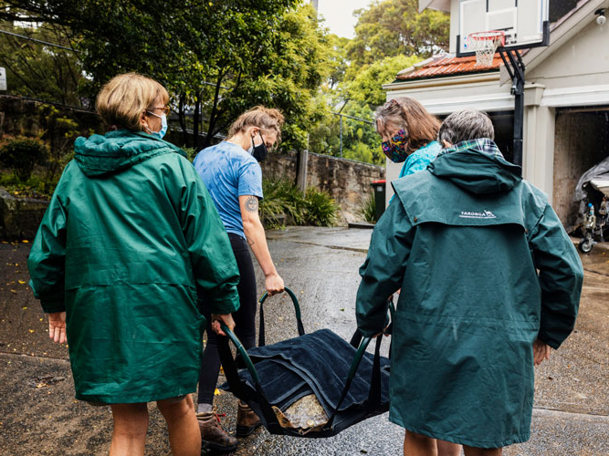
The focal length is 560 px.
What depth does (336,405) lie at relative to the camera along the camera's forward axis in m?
2.31

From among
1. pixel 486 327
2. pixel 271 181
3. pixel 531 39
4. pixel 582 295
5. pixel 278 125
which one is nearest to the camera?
pixel 486 327

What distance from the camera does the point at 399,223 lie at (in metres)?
2.11

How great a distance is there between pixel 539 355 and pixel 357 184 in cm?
1751

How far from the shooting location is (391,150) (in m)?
3.08

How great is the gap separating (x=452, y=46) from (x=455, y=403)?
48.9 feet

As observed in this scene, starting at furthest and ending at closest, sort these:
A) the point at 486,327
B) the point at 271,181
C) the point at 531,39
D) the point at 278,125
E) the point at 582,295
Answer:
the point at 271,181
the point at 531,39
the point at 582,295
the point at 278,125
the point at 486,327

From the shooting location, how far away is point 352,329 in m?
5.40

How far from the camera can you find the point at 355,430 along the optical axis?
3361mm

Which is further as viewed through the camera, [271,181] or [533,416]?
[271,181]

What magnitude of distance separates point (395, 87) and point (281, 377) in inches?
489

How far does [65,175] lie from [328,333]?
1424 millimetres

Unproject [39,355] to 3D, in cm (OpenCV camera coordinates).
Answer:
(-212, 102, 449)

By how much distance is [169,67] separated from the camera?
26.8ft

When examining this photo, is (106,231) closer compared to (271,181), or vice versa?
(106,231)

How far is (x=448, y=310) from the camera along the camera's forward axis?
2036 millimetres

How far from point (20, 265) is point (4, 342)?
3.13 meters

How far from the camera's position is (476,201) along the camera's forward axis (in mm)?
2069

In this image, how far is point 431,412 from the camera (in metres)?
2.07

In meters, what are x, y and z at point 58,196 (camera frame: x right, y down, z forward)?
(-0.96, -0.12, 2.19)

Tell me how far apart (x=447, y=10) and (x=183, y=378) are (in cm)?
1785

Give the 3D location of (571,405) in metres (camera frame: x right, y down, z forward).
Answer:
(1.79, 1.19, 3.75)

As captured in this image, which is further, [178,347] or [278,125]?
[278,125]
